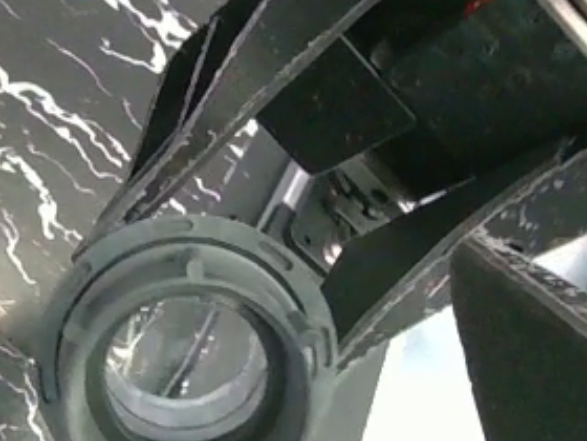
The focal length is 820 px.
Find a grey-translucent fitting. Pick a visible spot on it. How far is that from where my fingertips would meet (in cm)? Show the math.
Where the fingertips would meet: pixel (216, 250), depth ≈ 14.9 cm
Grey-translucent fitting: pixel (147, 299), depth ≈ 17.6 cm
Forward = object depth − fingertip depth = 17.6 − 14.9 = 2.7 cm
Right of the fingertips ≈ -1.5 cm
Down from the fingertips ≈ 1.4 cm
Distance = √(forward² + right² + down²) = √(2.7² + (-1.5)² + 1.4²) = 3.4 cm
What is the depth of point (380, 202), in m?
0.26
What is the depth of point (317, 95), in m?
0.24
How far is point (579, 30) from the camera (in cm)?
19.3
